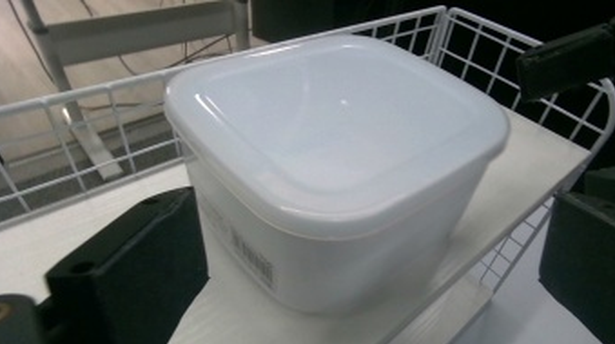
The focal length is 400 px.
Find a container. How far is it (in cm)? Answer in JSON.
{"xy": [341, 140], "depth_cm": 15.4}
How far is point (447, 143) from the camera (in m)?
0.155
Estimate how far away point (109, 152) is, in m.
1.520
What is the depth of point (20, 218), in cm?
18.8
